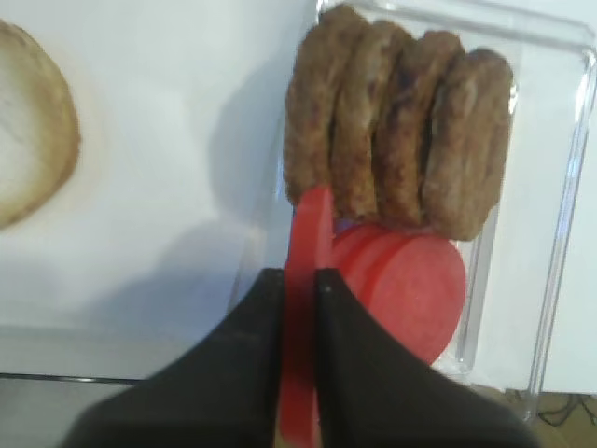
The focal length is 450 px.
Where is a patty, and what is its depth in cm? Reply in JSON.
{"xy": [471, 120], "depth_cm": 19.7}
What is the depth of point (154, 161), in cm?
23.3
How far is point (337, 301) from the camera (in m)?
0.097
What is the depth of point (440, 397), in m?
0.061
